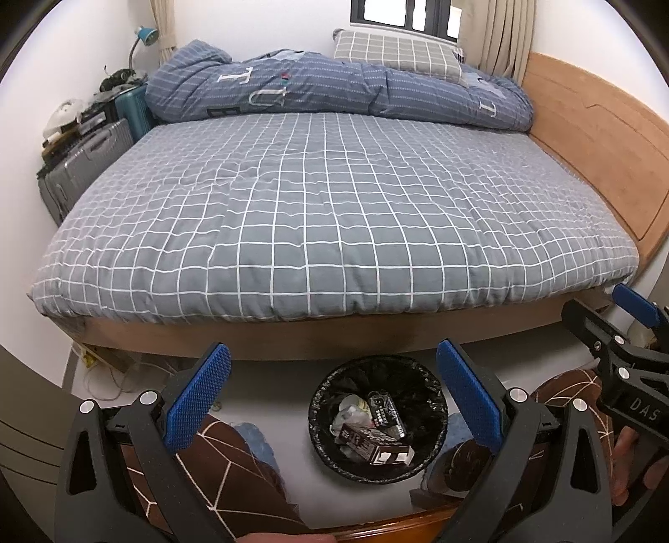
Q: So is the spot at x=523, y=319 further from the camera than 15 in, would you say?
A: yes
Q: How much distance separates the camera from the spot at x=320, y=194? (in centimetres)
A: 45.1 cm
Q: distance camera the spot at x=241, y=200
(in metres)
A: 0.417 m
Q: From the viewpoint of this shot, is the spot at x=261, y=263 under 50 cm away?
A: yes
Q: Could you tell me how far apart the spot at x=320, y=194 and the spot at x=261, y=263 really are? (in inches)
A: 7.4 in
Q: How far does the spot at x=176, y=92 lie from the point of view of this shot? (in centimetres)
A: 74.5 cm
